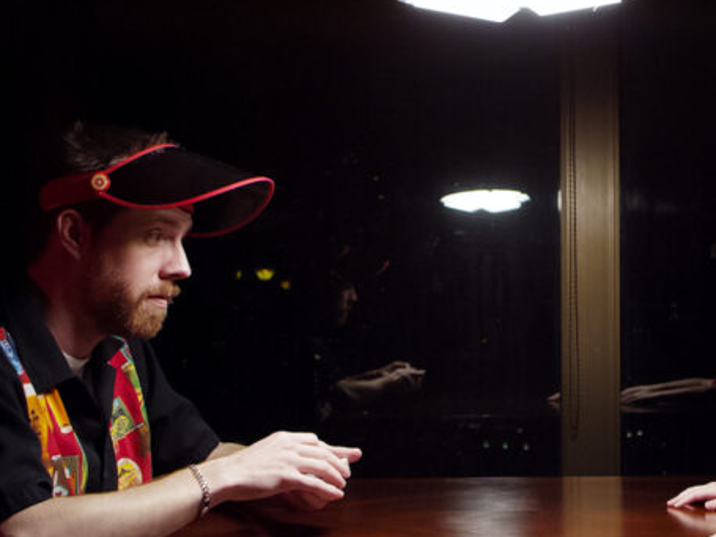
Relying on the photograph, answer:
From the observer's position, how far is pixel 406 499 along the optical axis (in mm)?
1763

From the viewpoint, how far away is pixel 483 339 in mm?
3113

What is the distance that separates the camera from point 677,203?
292 cm

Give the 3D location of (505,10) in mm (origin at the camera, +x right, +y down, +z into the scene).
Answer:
(235, -410, 1669)

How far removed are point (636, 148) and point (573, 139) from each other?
0.69 feet

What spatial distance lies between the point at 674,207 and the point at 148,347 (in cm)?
158

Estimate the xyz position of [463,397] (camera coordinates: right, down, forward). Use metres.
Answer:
(0.32, 0.39, 3.19)

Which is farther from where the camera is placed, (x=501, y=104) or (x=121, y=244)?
(x=501, y=104)

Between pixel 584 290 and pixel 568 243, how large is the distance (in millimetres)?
131

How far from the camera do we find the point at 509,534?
1.43 m

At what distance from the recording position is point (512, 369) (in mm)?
3040

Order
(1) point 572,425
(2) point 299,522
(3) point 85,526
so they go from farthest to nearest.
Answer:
1. (1) point 572,425
2. (2) point 299,522
3. (3) point 85,526

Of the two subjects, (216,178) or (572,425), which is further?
(572,425)

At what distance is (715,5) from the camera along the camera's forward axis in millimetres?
2850

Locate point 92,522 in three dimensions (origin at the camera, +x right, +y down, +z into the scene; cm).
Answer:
(-32, 31, 131)

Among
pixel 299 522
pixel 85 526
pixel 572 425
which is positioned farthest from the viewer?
pixel 572 425

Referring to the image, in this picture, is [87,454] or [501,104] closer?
[87,454]

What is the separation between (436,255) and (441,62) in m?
0.58

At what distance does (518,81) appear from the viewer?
2.97 meters

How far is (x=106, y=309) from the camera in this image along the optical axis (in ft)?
5.69

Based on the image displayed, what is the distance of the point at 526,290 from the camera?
9.59ft

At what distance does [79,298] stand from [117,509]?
502 mm

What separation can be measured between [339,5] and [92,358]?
1.57 meters
